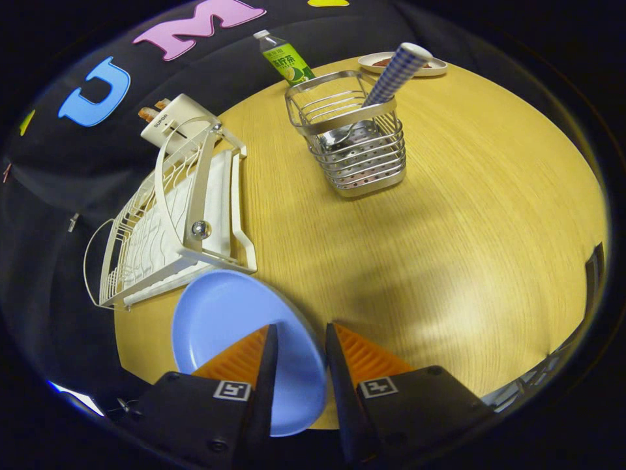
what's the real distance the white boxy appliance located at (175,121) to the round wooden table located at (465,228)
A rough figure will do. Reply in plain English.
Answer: The distance is about 48 cm.
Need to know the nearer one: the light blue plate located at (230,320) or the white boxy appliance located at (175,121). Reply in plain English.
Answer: Closer: the light blue plate
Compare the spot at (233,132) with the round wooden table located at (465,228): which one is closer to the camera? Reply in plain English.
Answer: Looks like the round wooden table located at (465,228).
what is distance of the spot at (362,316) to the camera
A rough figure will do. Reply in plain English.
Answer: Approximately 15 cm.
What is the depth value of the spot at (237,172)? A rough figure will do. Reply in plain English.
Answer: Roughly 28 cm from the viewpoint.
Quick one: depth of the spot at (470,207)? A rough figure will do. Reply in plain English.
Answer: The camera is 15 cm from the spot at (470,207).
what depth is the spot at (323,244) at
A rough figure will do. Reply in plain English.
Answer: I'd say 19 cm.
